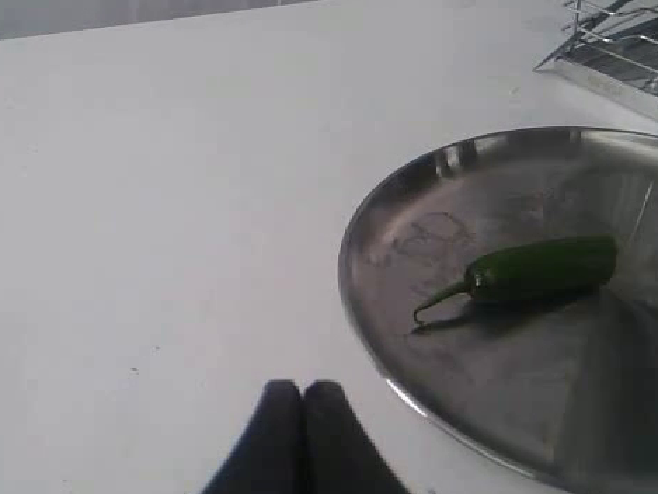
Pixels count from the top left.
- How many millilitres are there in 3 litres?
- 3000 millilitres
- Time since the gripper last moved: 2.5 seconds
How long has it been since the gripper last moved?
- 2.5 seconds
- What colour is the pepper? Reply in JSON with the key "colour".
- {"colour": "green"}
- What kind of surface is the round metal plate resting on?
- A white tabletop
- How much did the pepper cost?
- I can't tell the pepper's price from the photo.
- distance the table at (59, 222) and the spot at pixel (612, 386)
Round it. Tell me briefly.
- Around 13 inches, point to point.
- At what distance from the camera does the spot at pixel (612, 386) appear? Round it. Tell me briefly.
- Approximately 12 inches.
- Need depth of the spot at pixel (284, 372) from the camera. Round it. Tell me briefly.
- It's 12 inches away.
- Range to the table at (59, 222)? Round it. Tell me briefly.
- The table at (59, 222) sits about 17 inches away.
